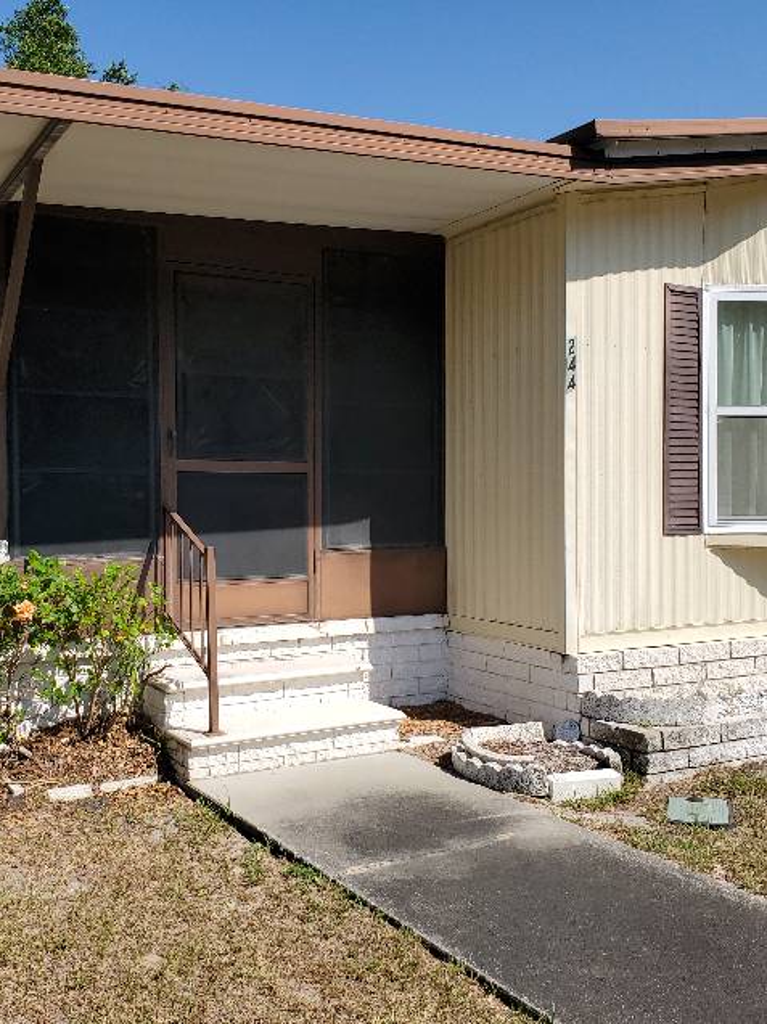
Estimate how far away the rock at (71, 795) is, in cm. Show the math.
Opposite edges: (45, 797), (97, 790)
Real span ≈ 22.4 cm
Span in the image = √((97 - 45)² + (797 - 790)²) = 52 px
Focal length ≈ 1030 px
Depth = focal length × real span / span in the image = 1030 × 22.4 / 52 = 443.7 cm
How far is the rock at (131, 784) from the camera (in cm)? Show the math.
Opposite edges: (98, 789), (158, 779)
Real span ≈ 27.4 cm
Span in the image = √((158 - 98)² + (789 - 779)²) = 61 px
Depth = focal length × real span / span in the image = 1030 × 27.4 / 61 = 462.7 cm
